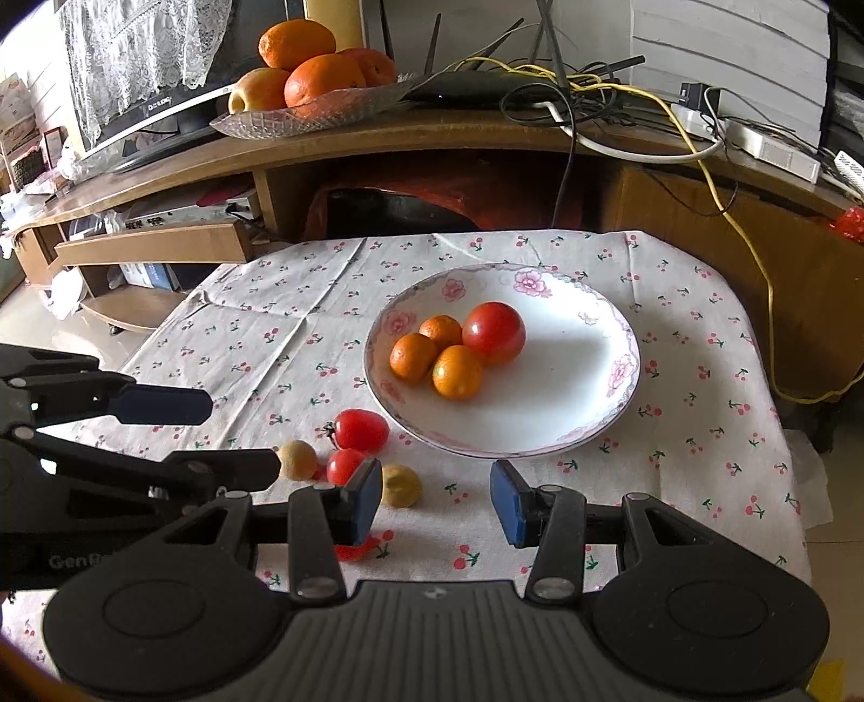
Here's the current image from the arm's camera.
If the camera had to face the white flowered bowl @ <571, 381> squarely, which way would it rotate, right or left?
right

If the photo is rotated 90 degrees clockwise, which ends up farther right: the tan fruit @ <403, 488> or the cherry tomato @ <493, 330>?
the cherry tomato

